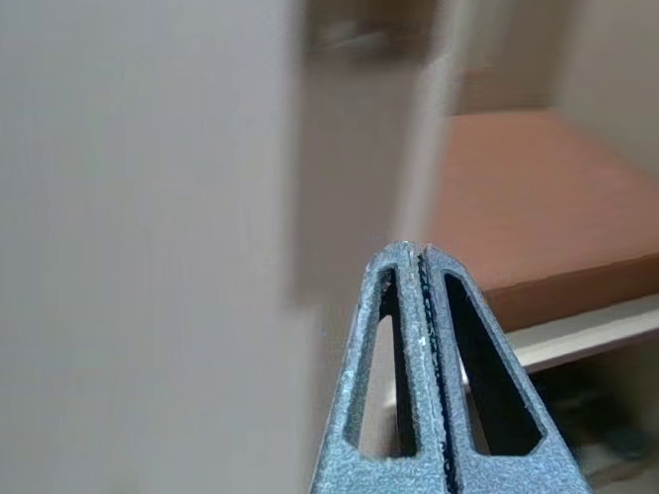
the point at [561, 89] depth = 119.1 cm
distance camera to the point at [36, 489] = 42.0 cm
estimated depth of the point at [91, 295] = 36.2 cm
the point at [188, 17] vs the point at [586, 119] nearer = the point at [188, 17]
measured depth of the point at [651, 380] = 107.6 cm
